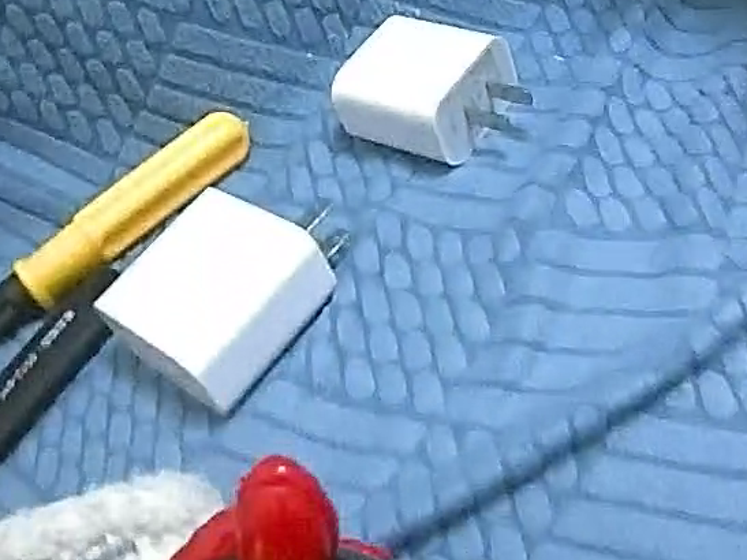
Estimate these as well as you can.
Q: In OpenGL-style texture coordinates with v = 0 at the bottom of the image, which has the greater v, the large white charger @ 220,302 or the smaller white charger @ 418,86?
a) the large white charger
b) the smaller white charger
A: b
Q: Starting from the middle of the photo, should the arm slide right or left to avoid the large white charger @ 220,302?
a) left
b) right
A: b
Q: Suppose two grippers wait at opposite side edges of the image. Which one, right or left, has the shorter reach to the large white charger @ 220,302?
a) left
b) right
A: a
